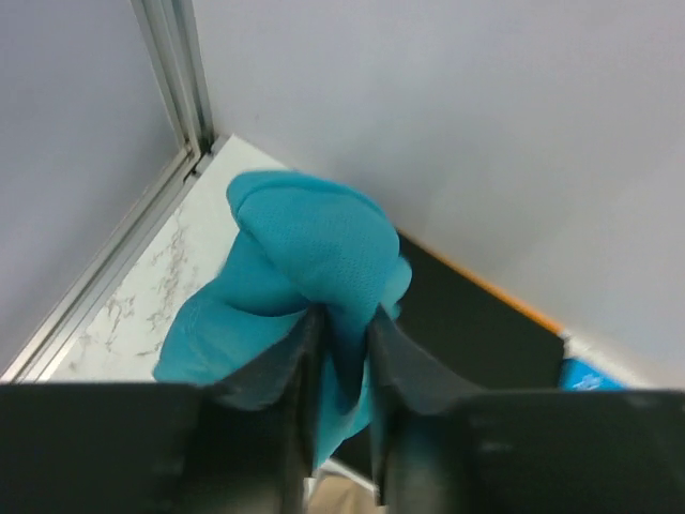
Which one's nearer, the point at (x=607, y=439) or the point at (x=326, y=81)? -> The point at (x=607, y=439), by the look of it.
